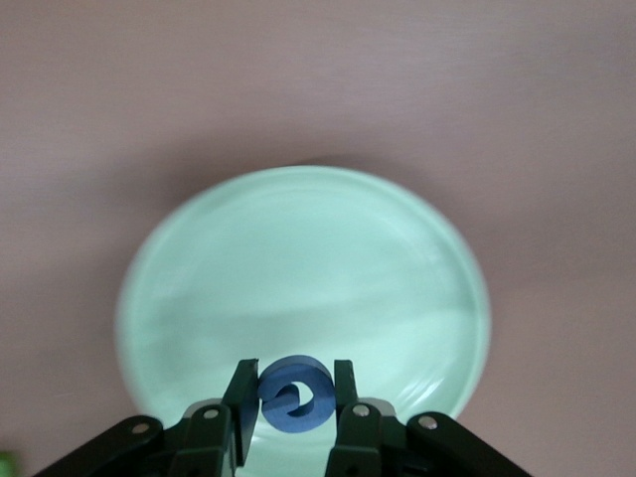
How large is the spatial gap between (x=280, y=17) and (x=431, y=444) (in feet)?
0.639

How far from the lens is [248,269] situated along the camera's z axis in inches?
8.66

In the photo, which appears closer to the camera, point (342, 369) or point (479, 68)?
point (342, 369)

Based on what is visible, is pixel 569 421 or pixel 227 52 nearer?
pixel 227 52

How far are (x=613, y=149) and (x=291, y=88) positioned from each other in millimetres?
179

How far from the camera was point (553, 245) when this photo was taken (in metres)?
0.224

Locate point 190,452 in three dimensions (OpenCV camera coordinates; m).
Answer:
(-0.031, 0.051, 0.092)

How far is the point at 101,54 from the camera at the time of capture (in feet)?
0.638

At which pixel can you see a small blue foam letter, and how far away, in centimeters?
[295,397], 14.6 centimeters

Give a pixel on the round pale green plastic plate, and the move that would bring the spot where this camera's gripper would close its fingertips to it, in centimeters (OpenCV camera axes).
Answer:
(299, 269), offset (-0.1, -4.3, 5.7)

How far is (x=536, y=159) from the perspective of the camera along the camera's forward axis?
8.30 inches

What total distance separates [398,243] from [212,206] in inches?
4.07

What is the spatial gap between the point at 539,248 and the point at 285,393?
0.170 m

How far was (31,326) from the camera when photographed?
233 mm

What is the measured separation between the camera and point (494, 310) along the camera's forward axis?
23.5cm

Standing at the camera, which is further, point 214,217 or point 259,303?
point 259,303

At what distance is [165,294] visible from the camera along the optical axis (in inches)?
8.46

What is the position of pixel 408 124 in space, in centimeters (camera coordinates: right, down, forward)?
(4.7, -6.2, 20.5)

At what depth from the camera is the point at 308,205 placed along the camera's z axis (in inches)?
8.25
